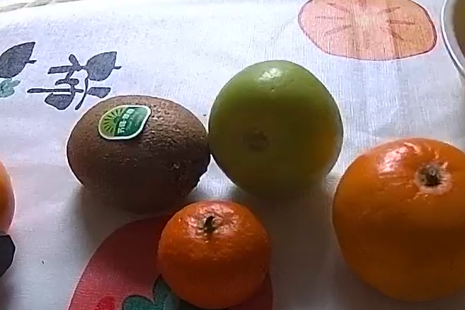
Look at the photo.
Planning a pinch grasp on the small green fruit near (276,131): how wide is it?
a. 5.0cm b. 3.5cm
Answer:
a.
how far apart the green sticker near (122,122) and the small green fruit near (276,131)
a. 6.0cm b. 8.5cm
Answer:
a.
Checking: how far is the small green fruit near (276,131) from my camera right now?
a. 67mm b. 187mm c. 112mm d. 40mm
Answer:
b.
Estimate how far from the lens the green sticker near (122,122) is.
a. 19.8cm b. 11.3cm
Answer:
a.
